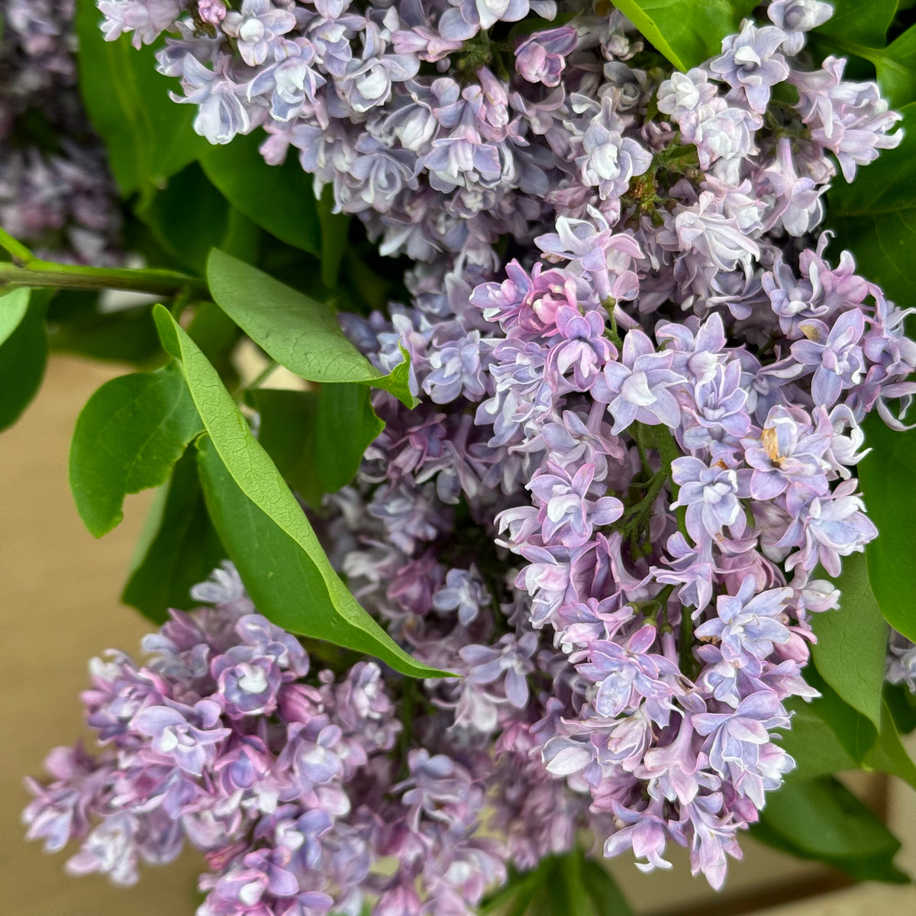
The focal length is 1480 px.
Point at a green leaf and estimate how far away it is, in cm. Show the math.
Pixel: (269, 523)
Edge pixels: (154, 308), (409, 674)
Size in the image = √((409 − 154)² + (674 − 308)²) = 446 px
Physical size ≈ 9.2 cm
Distance from the camera = focal length × physical size ÷ size in the image = 1480 × 9.2 ÷ 446 = 30.5 cm
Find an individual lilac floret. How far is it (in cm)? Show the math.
Pixel: (846, 115)
Edge pixels: (800, 72), (876, 157)
Size in the image = √((876 − 800)² + (157 − 72)²) = 114 px
Physical size ≈ 2.3 cm
Distance from the camera = focal length × physical size ÷ size in the image = 1480 × 2.3 ÷ 114 = 29.9 cm
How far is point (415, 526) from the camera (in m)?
0.340
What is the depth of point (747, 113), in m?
0.282
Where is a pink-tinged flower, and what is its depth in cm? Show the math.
Pixel: (183, 733)
Edge pixels: (131, 722), (221, 741)
Size in the image = √((221 − 131)² + (741 − 722)²) = 92 px
Physical size ≈ 2.0 cm
Distance from the camera = focal length × physical size ÷ size in the image = 1480 × 2.0 ÷ 92 = 32.2 cm
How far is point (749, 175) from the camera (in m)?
0.294
